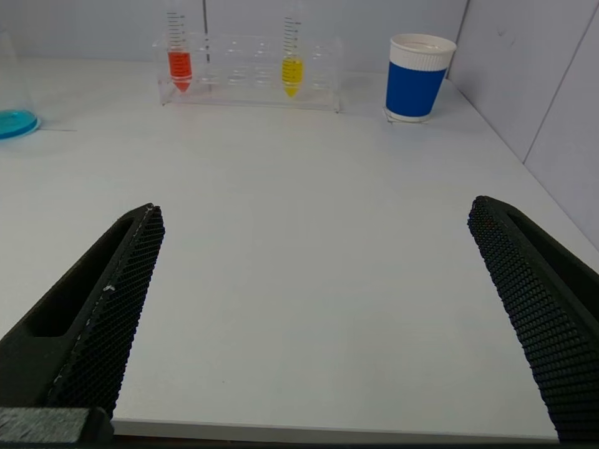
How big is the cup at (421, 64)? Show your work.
True span ≈ 10.8 cm
Opposite edges: (417, 121), (424, 34)
Span in the image = √((424 − 417)² + (121 − 34)²) = 87 px
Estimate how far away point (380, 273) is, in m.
0.301
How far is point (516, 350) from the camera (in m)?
0.251
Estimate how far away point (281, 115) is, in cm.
52.0
